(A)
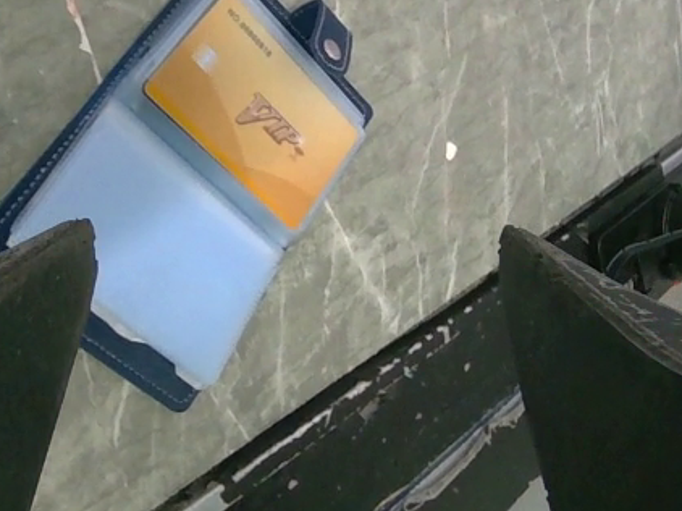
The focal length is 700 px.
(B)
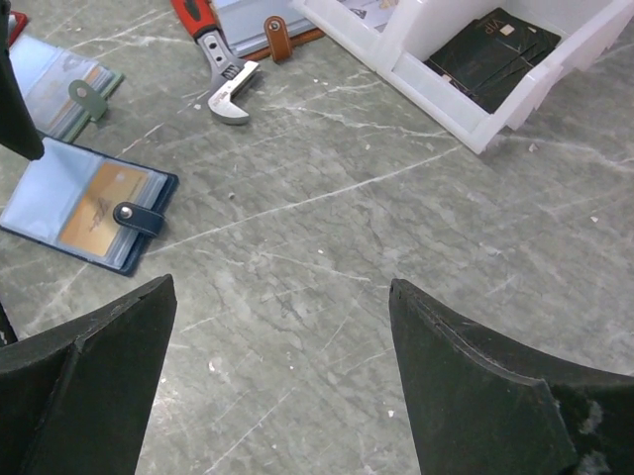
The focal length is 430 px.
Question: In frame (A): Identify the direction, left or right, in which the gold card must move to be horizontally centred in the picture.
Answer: right

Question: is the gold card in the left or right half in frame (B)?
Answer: left

